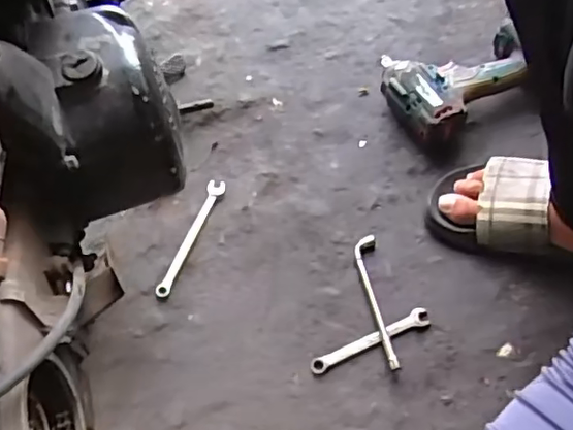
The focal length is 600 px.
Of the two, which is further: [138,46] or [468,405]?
[468,405]

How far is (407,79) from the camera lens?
0.731 metres

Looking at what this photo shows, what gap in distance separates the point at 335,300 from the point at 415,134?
9.41 inches

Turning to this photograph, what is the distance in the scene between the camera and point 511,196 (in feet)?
2.150

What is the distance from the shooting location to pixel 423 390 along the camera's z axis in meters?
0.628

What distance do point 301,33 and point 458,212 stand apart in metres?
0.365

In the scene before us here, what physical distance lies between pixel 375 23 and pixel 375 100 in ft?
0.472

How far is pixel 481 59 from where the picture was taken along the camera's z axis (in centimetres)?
81.7

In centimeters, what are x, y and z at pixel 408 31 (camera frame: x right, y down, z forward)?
(17.3, -26.1, 84.9)

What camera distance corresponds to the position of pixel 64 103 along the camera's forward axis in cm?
37.2

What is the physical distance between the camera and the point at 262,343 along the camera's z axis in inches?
25.97

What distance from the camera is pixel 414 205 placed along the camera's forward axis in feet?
2.387

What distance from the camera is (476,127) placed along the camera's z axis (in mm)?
767

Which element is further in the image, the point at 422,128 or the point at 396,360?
the point at 422,128

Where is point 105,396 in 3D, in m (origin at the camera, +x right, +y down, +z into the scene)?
(-0.187, 0.188, 0.633)

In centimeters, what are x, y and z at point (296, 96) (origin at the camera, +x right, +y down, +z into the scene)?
(1.4, -16.2, 81.8)

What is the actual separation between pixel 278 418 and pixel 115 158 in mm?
355

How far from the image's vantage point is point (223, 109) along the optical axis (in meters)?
0.816

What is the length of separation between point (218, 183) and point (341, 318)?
0.229 m

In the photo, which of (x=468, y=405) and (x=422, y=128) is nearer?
(x=468, y=405)

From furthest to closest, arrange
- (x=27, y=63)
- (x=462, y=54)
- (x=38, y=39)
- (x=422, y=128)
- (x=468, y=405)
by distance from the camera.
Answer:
1. (x=462, y=54)
2. (x=422, y=128)
3. (x=468, y=405)
4. (x=38, y=39)
5. (x=27, y=63)

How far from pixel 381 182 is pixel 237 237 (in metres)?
0.190

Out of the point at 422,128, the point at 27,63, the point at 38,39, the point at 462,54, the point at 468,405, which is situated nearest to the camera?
the point at 27,63
